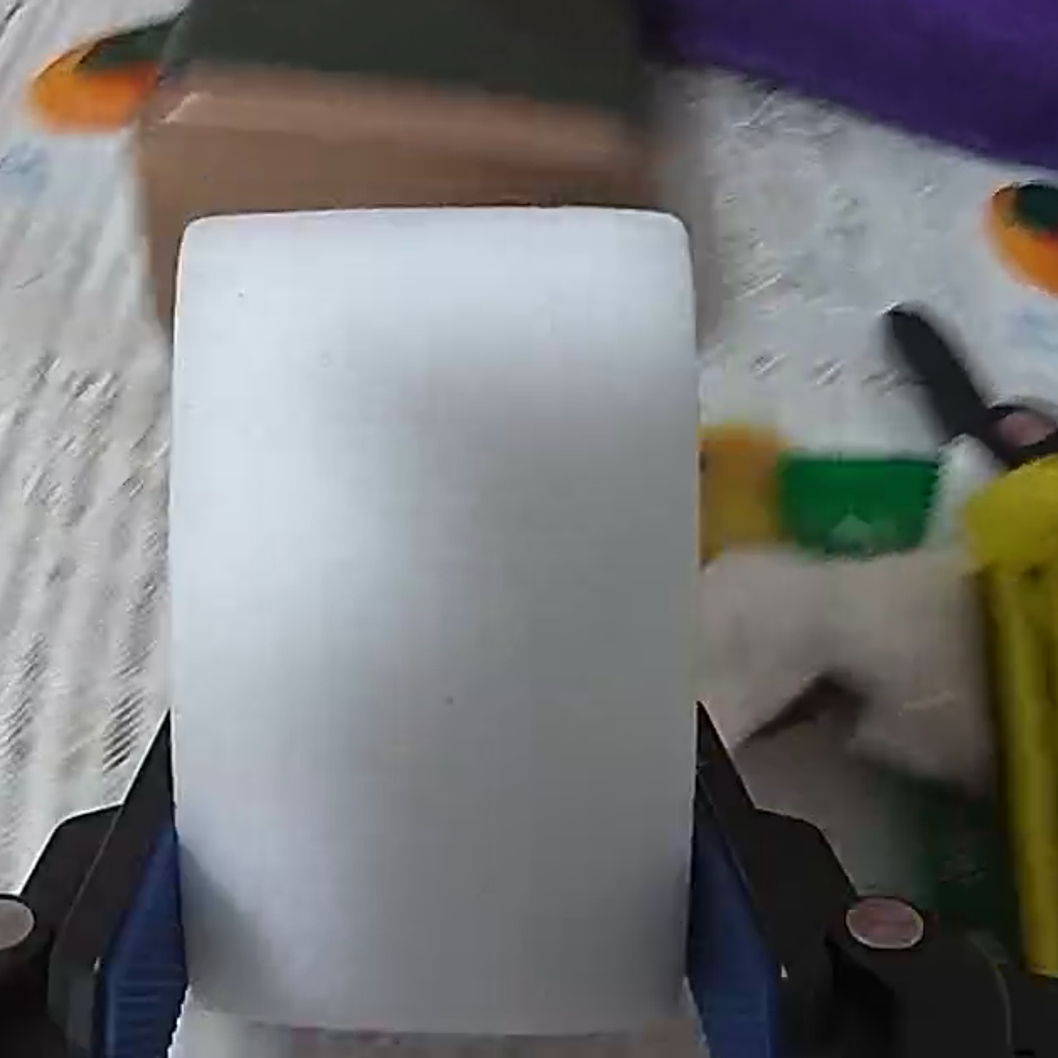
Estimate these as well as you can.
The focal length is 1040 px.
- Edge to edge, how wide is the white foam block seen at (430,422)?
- 4.8 cm
